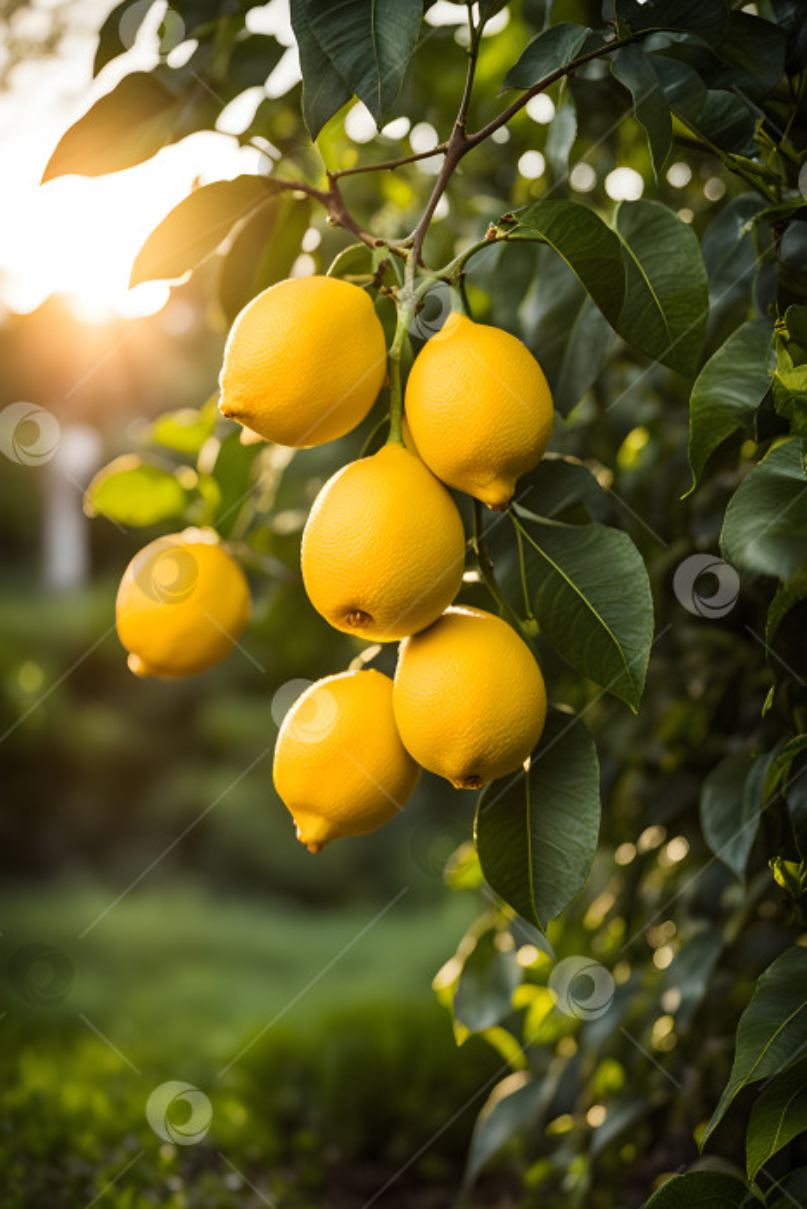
Looking at this photo, what's the depth of the cluster of lemons at (367, 557), in cm? Roughly is fine. Write numbers in words.
Answer:
sixty-two centimetres
Quick one: depth of the twig at (389, 163), in cm? Roughly is fine. Write numbers in words.
Answer:
sixty-eight centimetres
Find the distance between the stem at (546, 85) and the camera. In cm, please. Roughly is fine. Write numbers in words.
Answer:
sixty-four centimetres
Which sits in front relative to the camera, the spot at pixel (152, 646) or the branch at (453, 145)?
Answer:
the branch at (453, 145)
the depth at the green leaf at (543, 824), in cm? Roughly is fine. Write numbers in words.
Answer:
sixty-six centimetres
The cluster of lemons at (367, 557) and the spot at pixel (603, 603): distance, in cm? Roughly is fine. Write numbers in words.
Answer:
ten centimetres
Less than 90 centimetres between the lens and the lemon at (382, 546)?
Answer:
yes
